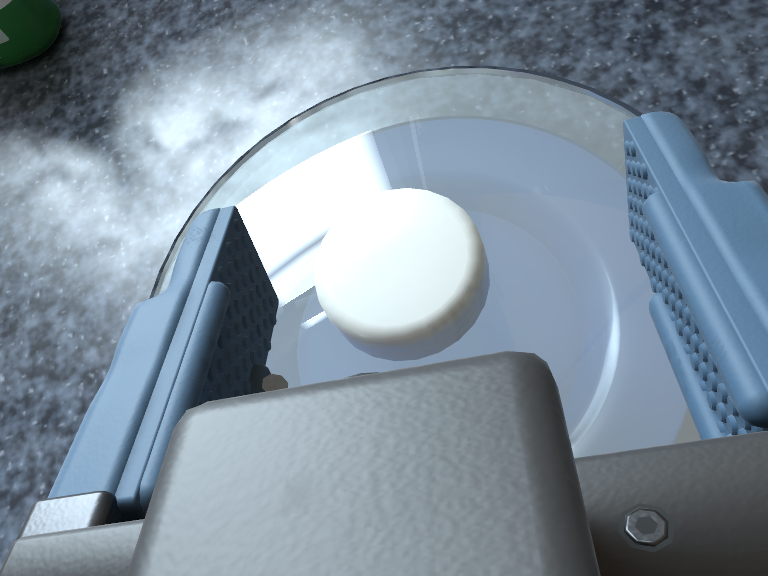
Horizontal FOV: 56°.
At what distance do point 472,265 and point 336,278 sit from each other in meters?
0.043

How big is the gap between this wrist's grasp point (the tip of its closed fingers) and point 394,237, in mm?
75

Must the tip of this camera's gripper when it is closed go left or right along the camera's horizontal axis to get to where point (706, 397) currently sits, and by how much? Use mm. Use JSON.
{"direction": "right", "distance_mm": 39}

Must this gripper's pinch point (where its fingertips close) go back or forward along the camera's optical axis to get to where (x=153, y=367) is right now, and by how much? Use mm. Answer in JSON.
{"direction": "back", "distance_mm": 40}

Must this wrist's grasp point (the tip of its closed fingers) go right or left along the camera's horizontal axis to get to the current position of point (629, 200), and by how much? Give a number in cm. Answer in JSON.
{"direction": "right", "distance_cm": 3.9}

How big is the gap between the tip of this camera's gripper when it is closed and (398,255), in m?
0.072

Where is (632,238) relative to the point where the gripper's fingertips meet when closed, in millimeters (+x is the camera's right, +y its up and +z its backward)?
(41, -5, 5)

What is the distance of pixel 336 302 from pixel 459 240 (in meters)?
0.043

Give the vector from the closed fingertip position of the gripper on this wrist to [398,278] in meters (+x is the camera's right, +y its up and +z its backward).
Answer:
(-0.006, -0.012, -0.068)

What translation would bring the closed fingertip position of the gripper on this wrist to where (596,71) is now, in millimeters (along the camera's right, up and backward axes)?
(85, 82, -169)

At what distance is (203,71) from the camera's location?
0.388 meters

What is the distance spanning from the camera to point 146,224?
1.156 ft

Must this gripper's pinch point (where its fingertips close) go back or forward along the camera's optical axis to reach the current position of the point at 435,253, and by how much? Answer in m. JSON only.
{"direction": "forward", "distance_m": 0.069}

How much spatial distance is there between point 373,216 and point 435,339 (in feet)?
0.151

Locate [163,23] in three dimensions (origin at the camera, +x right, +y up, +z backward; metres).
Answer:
(-0.125, 0.150, -0.412)

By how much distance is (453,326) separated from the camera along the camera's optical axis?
0.221m

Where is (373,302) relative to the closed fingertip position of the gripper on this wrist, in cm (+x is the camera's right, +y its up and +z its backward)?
(-1.4, -2.0, -6.6)

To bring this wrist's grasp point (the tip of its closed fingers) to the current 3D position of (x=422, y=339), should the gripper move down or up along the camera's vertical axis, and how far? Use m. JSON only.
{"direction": "down", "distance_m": 0.031}

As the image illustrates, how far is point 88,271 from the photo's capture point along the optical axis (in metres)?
0.349

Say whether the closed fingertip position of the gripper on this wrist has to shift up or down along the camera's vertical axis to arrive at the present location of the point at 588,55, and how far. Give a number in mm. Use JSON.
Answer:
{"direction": "up", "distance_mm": 91}
